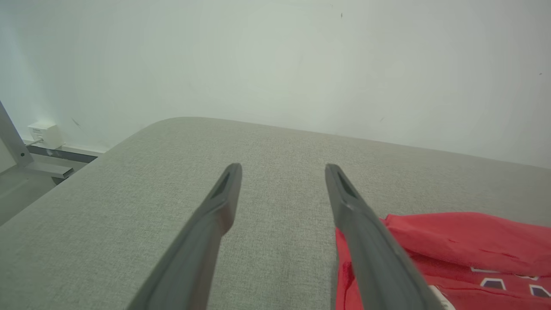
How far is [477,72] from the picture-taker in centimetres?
53.4

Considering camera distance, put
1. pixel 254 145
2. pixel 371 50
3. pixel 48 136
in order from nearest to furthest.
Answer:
pixel 254 145, pixel 371 50, pixel 48 136

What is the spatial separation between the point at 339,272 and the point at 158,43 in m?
0.700

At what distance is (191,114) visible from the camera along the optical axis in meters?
0.668

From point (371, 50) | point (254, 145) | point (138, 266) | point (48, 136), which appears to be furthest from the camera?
point (48, 136)

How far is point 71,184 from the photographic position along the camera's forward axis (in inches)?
10.54

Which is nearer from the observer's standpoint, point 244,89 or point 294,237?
point 294,237

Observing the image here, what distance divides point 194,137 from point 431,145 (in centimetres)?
69.6

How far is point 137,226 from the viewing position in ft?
0.716

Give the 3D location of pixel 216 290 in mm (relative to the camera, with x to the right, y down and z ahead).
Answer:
(-52, 110, 175)

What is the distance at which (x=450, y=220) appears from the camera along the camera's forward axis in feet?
0.730

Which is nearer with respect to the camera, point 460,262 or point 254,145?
point 460,262

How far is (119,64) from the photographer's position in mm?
603

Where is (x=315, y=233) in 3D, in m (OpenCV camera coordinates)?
(0.042, 0.077, 0.225)

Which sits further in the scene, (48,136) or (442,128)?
(48,136)

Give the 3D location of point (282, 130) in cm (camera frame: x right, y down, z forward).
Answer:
(1.1, -7.0, 44.7)

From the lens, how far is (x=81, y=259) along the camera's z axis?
18.4cm

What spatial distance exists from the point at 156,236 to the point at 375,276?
21.9 centimetres

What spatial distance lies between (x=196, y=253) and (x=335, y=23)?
2.016 feet

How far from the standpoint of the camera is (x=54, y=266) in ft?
0.576

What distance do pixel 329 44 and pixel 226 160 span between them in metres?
0.433

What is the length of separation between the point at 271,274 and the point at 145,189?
0.637ft

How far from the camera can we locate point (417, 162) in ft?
1.243
